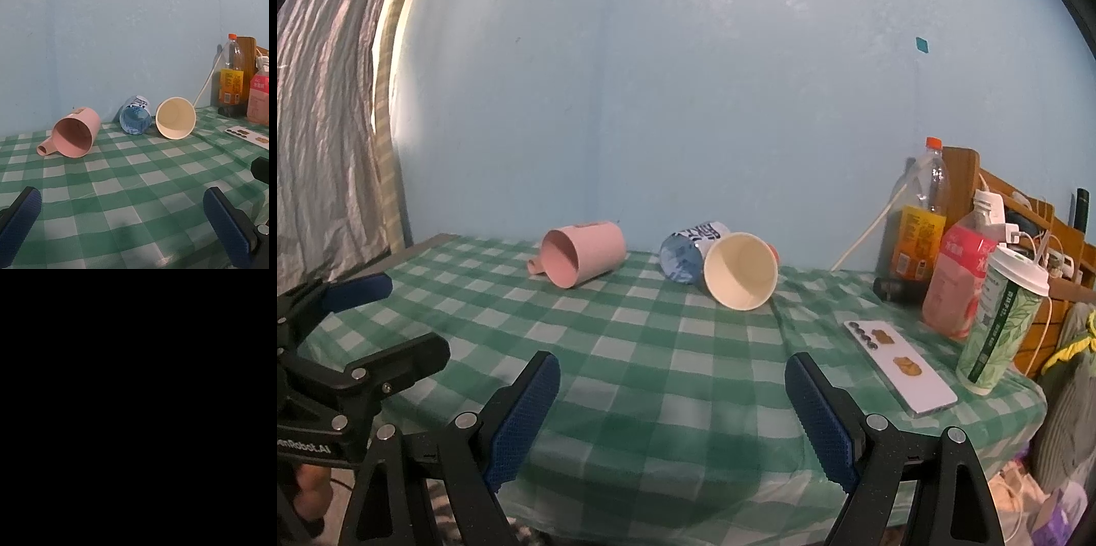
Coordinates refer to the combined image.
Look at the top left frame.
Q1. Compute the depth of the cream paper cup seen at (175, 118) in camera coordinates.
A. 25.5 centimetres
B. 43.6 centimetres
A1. B.

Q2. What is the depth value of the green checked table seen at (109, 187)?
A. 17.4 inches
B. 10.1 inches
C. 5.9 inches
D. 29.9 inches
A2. B.

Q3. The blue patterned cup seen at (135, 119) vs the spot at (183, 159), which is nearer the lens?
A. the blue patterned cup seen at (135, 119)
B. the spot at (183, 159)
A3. B.

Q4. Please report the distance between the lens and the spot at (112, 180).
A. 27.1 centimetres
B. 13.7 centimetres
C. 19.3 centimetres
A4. A.

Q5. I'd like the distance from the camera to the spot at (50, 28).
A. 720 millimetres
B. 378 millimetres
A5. B.

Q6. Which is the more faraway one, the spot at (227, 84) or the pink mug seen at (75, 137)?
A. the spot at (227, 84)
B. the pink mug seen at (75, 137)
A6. A.

